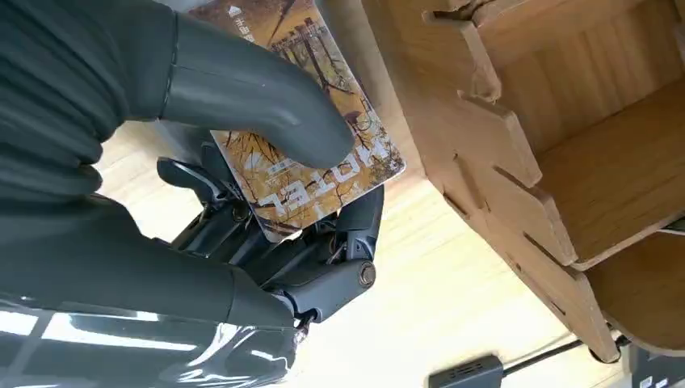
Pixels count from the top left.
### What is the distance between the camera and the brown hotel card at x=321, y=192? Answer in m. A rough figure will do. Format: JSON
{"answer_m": 0.12}

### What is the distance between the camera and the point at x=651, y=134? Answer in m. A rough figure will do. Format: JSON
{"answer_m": 0.13}

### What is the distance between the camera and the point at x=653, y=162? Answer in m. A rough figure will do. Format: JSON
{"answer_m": 0.12}

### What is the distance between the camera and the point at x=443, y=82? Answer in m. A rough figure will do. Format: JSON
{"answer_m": 0.12}

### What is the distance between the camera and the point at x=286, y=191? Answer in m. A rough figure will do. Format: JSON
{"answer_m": 0.12}

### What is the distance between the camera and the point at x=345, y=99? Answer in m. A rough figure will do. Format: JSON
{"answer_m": 0.12}

